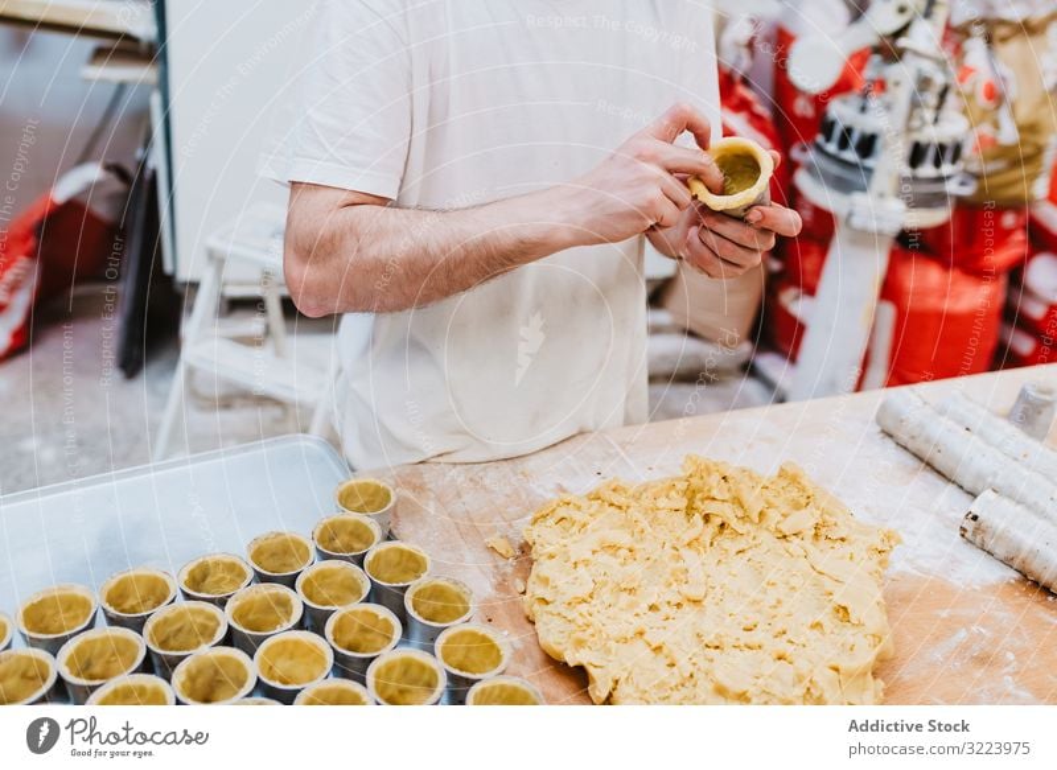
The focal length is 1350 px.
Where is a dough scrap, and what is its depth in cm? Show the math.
Location: (712, 591)
Edges: (530, 575), (884, 606)
Size in pixels = sqrt((884 - 530)**2 + (606 - 575)**2) = 355 px
Actual size ~ 31.8 cm
Depth = focal length * actual size / size in pixels = 1350 * 31.8 / 355 = 120.9 cm
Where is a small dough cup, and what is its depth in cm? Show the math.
Location: (99, 659)
Edges: (62, 679), (142, 637)
Size in pixels = sqrt((142 - 62)**2 + (679 - 637)**2) = 90 px
Actual size ~ 7.1 cm
Depth = focal length * actual size / size in pixels = 1350 * 7.1 / 90 = 106.5 cm
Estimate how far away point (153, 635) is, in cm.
109.4
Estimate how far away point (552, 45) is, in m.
1.29
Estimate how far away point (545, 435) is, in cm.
142.4
